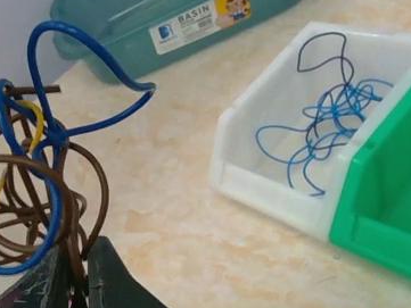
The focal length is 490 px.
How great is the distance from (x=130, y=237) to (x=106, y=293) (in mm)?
400

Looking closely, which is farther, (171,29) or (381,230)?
(171,29)

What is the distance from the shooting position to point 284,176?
47.4 centimetres

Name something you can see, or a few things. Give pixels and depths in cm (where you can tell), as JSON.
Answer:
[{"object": "white bin", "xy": [251, 145], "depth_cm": 47.2}, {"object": "yellow strand", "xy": [1, 182]}]

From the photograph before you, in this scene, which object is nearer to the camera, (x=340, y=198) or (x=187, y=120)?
(x=340, y=198)

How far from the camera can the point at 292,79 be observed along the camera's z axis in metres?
0.49

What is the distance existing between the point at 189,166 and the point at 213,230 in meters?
0.09

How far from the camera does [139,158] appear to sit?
563 millimetres

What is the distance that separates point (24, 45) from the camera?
734 millimetres

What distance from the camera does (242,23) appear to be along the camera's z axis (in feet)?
2.14

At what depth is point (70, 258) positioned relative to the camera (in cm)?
12.6

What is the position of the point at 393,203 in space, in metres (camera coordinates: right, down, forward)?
(0.144, 0.039, 0.427)

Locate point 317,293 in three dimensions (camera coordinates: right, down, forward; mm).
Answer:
(82, 107, 397)

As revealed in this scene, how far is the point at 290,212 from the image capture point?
0.41 m

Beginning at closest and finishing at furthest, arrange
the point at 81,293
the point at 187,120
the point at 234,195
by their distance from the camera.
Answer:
the point at 81,293 → the point at 234,195 → the point at 187,120

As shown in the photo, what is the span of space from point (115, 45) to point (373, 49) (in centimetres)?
29.6

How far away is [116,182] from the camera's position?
545 mm

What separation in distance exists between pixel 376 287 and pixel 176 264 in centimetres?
15.9
